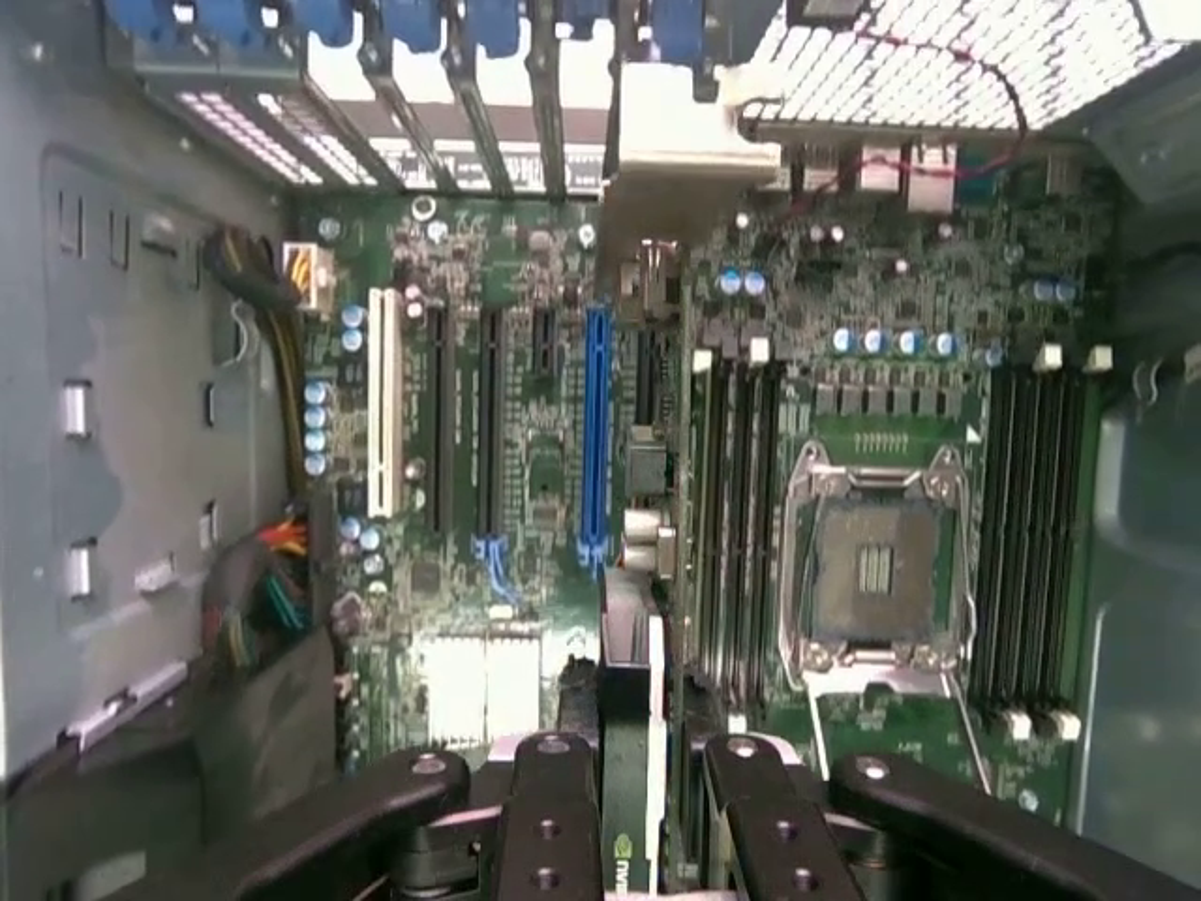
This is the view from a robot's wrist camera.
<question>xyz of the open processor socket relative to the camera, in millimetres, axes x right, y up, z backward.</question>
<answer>114, -42, -302</answer>
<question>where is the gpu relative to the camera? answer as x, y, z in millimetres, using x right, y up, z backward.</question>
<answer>6, -42, -126</answer>
